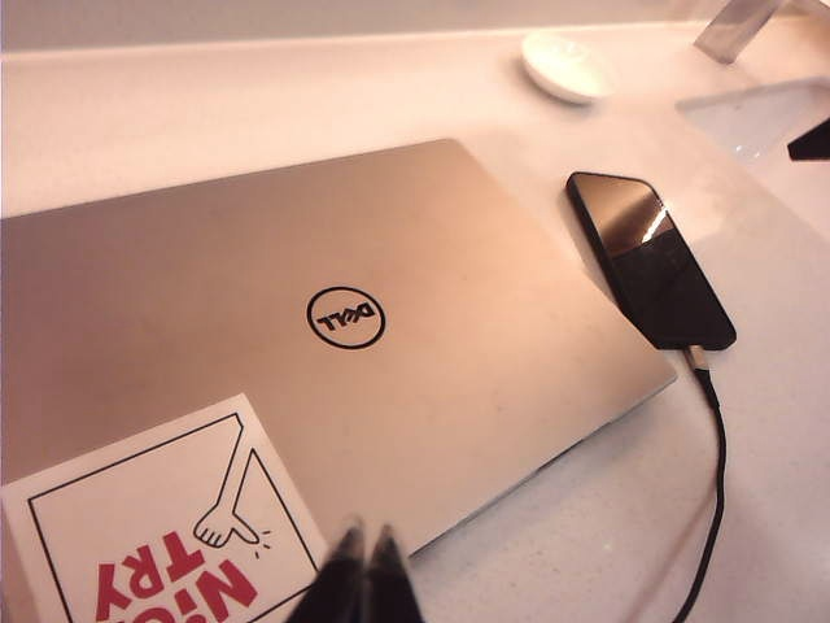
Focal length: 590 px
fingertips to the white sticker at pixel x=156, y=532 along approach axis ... 8.2 centimetres
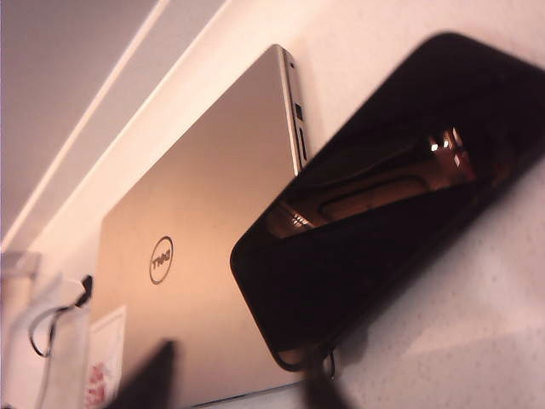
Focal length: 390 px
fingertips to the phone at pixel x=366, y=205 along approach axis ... 9.4 centimetres
